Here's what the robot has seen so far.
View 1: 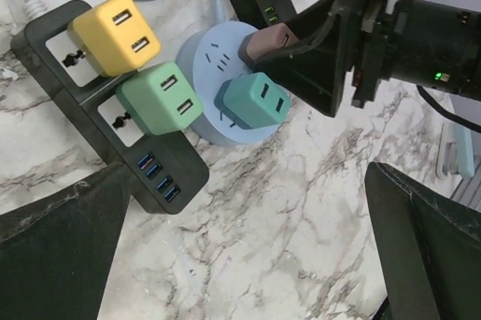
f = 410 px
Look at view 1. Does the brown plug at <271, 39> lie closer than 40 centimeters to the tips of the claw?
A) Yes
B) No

A

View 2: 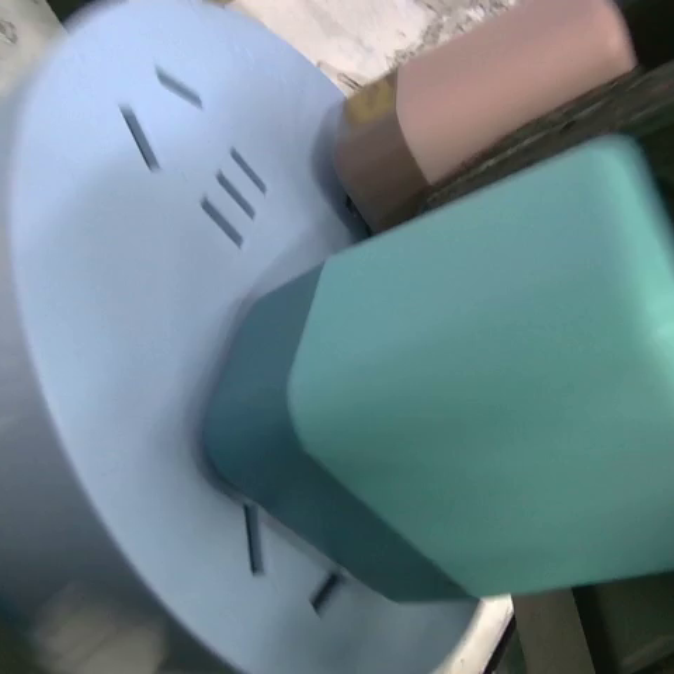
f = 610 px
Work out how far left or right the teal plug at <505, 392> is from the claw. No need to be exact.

right: 2 centimeters

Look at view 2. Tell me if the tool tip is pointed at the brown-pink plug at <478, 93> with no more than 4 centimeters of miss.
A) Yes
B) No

B

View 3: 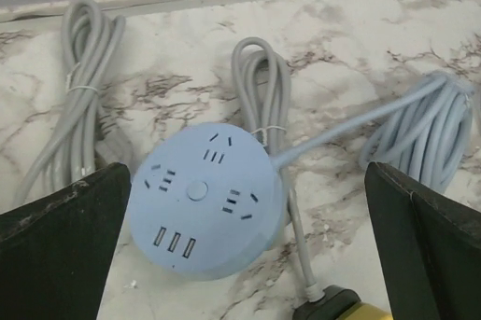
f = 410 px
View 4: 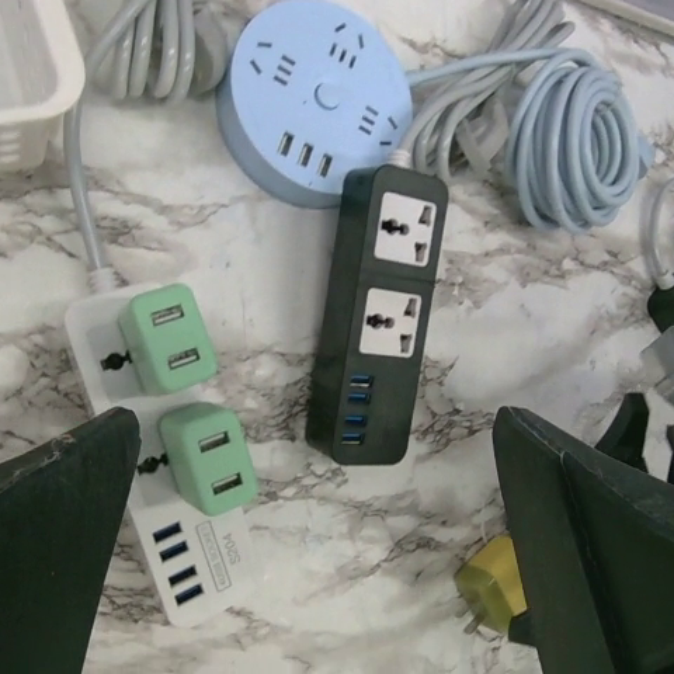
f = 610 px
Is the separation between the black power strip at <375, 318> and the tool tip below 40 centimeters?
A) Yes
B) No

A

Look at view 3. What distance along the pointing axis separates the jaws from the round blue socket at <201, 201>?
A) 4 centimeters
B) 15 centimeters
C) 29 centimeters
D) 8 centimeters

A

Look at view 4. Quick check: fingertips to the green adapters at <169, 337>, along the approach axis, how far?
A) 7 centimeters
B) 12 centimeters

A

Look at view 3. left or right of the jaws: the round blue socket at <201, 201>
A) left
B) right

A

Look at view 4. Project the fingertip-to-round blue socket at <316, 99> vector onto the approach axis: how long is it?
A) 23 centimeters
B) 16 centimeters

A

